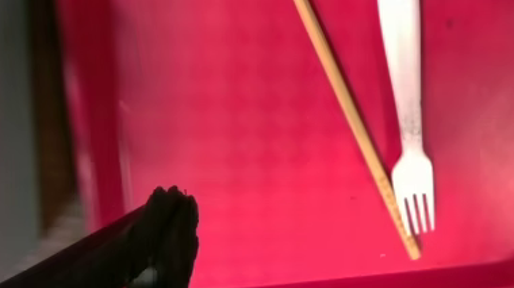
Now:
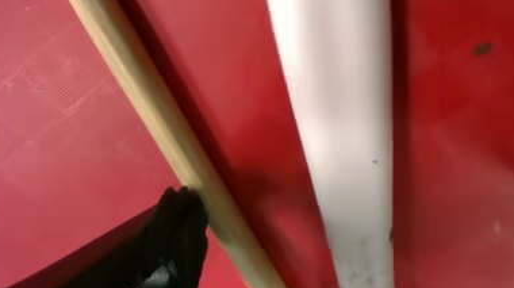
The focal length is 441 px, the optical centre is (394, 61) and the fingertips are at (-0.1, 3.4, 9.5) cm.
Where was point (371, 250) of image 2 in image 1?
[413, 108]
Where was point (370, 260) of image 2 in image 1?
[412, 112]
